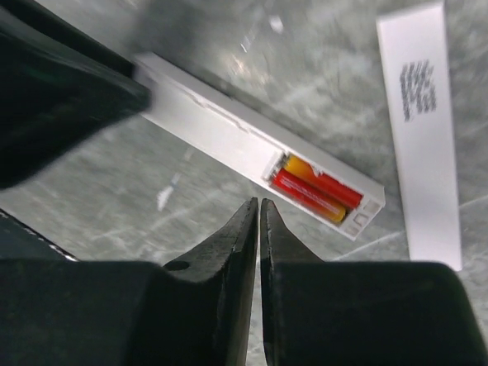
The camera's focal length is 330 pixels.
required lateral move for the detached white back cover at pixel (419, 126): Right.
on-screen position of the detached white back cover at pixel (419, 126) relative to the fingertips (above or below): Above.
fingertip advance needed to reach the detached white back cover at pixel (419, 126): 0.042 m.
